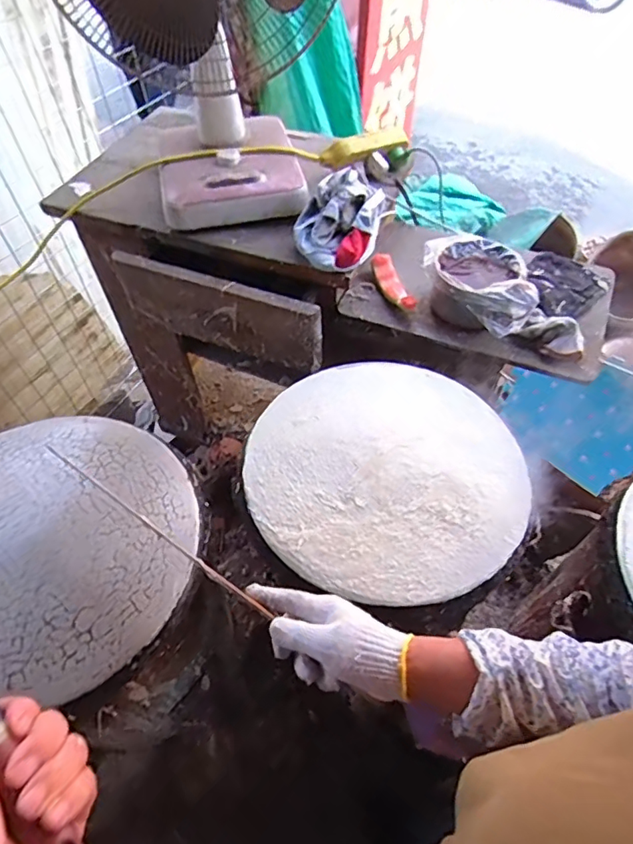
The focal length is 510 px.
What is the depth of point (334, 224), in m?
0.800
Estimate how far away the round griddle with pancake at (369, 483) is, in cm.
69.3
